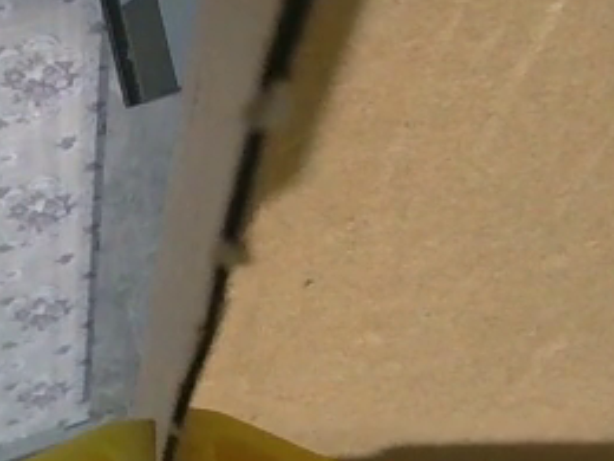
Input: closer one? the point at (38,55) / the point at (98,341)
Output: The point at (38,55).
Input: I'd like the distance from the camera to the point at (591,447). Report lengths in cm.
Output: ~17.3 centimeters.
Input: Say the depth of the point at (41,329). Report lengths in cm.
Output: ~72.4 centimeters.
